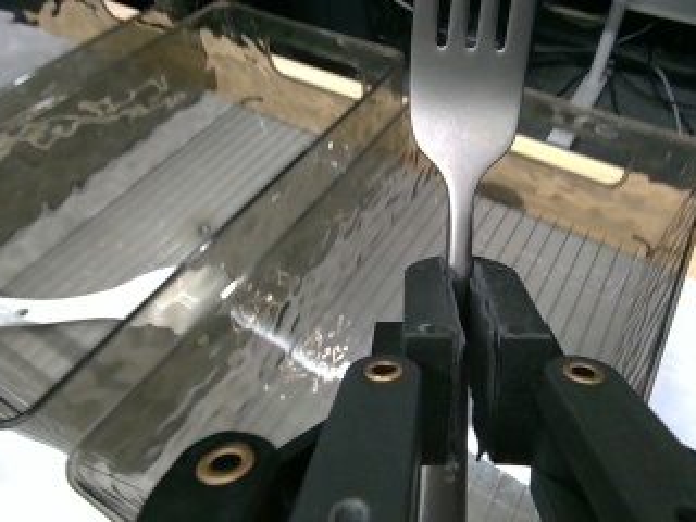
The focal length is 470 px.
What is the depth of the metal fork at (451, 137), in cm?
8.3
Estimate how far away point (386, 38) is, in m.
1.46
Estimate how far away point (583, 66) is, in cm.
149.4
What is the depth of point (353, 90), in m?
0.32
